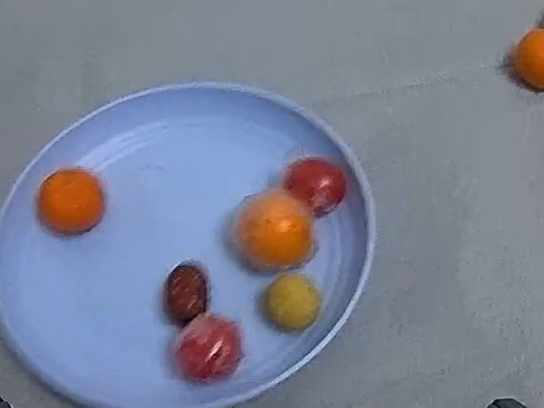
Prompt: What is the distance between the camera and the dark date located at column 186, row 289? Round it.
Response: 13 inches

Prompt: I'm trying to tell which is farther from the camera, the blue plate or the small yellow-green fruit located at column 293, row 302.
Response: the blue plate

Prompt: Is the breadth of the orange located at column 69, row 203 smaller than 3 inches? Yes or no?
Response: yes

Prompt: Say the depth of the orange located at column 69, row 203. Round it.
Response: 14 inches

